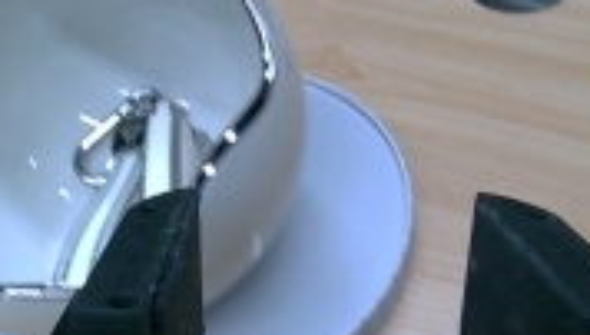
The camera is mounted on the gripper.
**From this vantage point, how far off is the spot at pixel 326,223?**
approx. 10.2 inches

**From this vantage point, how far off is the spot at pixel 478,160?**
approx. 11.3 inches

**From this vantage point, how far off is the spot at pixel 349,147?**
approx. 11.2 inches

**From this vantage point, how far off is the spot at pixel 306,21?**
approx. 14.4 inches

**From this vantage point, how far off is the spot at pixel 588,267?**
approx. 3.2 inches

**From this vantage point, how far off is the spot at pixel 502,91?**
approx. 12.3 inches

